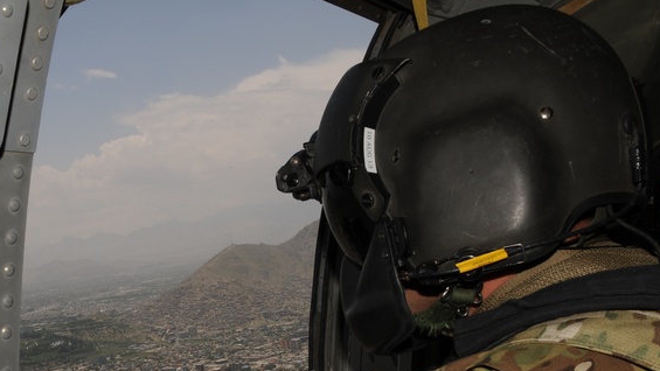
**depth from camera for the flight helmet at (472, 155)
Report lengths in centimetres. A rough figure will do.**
100 cm

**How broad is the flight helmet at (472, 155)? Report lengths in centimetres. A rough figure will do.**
22 cm

